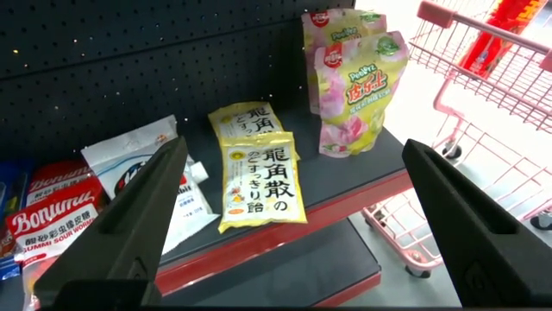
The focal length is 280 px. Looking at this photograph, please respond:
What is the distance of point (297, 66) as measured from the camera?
61.6cm

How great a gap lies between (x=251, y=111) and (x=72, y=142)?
33.9 cm

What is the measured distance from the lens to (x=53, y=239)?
1.277ft

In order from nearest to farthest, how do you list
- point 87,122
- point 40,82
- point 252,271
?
point 40,82 < point 87,122 < point 252,271

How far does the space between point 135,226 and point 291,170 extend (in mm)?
400

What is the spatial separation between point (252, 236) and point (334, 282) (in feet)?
1.465

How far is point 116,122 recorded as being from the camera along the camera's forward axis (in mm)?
531

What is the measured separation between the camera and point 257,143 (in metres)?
0.528

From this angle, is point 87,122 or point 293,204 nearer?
point 293,204

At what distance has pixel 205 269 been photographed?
0.420 metres

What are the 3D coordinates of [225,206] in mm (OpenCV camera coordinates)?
(-76, 68, 431)

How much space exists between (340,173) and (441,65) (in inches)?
12.34

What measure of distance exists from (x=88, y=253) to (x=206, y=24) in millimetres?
491

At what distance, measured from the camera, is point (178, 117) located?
58.0 cm

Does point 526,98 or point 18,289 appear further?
point 526,98

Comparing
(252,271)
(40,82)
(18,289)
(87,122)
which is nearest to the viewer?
(18,289)

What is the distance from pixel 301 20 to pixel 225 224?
1.259ft

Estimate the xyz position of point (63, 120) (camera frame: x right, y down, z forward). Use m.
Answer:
(-0.367, -0.071, 0.488)

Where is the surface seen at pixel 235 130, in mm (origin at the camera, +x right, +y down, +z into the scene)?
(-77, -61, 554)

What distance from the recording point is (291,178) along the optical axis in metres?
0.464

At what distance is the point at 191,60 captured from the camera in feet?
1.680

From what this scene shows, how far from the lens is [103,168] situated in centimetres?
44.8

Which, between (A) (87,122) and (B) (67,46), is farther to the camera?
(A) (87,122)
